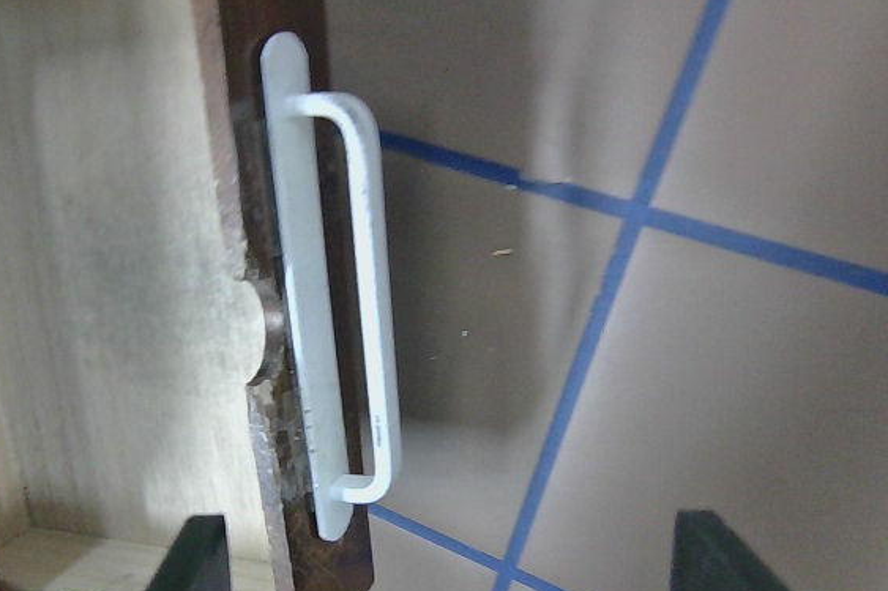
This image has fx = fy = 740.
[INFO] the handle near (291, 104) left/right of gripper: left
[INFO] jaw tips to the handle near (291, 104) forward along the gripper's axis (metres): 0.125
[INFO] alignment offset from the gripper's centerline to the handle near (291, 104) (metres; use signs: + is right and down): -0.051, -0.101
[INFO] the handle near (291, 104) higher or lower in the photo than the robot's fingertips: higher
